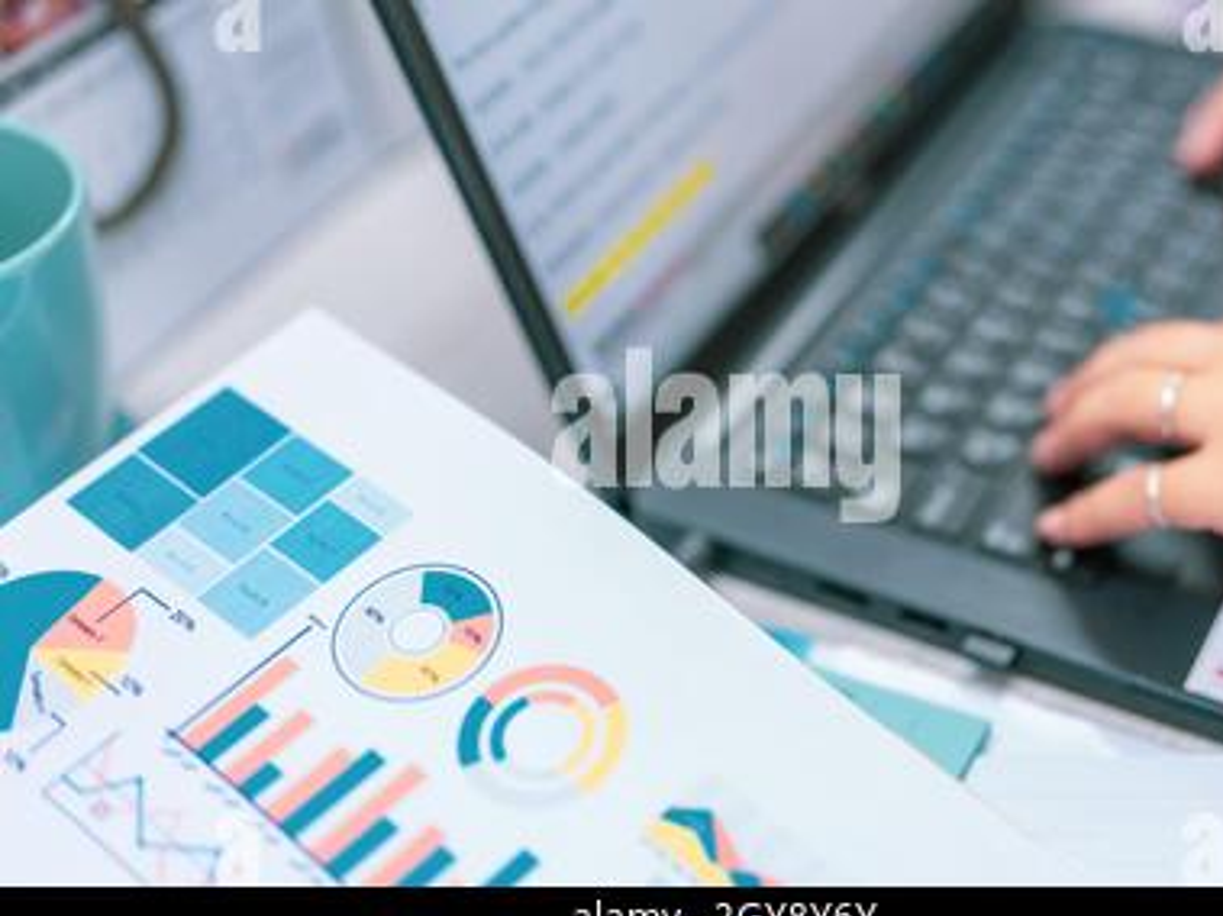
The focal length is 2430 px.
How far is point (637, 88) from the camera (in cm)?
78.2
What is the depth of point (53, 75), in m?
0.817
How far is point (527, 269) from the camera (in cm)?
73.5
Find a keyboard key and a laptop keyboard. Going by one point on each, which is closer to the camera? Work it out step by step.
Keyboard key: at (1014, 520), depth ≈ 77.5 cm
Laptop keyboard: at (1043, 285), depth ≈ 86.5 cm
Compare the depths: 77.5 < 86.5
Closer: keyboard key
